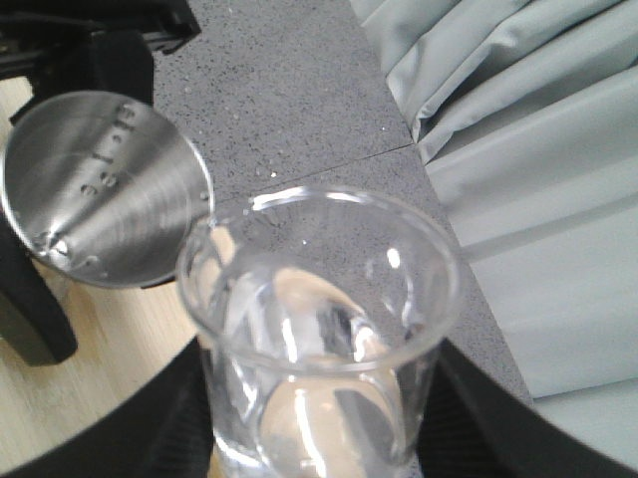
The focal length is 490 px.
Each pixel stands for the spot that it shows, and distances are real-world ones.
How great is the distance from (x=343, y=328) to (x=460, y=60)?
436 millimetres

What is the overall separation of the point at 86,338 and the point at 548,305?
452 mm

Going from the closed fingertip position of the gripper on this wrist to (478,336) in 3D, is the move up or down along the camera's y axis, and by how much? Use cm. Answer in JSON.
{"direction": "down", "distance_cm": 8.1}

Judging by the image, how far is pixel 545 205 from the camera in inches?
20.01

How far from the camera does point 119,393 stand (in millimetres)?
233

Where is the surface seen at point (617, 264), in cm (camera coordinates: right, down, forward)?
(28.7, 3.5, 48.1)

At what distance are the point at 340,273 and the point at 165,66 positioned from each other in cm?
28.5

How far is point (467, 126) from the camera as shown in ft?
1.66

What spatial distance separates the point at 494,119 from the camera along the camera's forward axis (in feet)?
1.60

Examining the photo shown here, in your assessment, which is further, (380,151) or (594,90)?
(380,151)

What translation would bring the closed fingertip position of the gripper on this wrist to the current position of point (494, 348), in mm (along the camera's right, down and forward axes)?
(184, 97, 412)

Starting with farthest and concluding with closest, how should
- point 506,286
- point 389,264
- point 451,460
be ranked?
point 506,286 > point 389,264 > point 451,460

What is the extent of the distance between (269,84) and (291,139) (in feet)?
0.17

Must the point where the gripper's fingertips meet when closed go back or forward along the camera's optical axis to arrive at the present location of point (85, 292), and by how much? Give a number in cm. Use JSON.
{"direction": "forward", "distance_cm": 12.1}

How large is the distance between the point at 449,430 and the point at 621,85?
16.83 inches

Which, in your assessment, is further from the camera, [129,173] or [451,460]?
[129,173]

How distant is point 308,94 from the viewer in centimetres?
44.1

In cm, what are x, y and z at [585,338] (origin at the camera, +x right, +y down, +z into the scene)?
(26.4, 11.0, 49.5)

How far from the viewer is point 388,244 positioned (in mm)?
103

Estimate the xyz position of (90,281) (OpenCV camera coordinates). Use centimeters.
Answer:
(-5.2, 1.2, 11.0)

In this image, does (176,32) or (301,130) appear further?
(301,130)

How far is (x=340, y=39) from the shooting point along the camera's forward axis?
50.9 centimetres

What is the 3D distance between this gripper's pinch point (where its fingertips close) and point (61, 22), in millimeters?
110

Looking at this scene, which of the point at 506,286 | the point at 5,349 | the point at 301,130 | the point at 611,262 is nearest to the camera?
the point at 5,349

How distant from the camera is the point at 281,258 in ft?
0.35

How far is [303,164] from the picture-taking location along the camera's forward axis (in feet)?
1.33
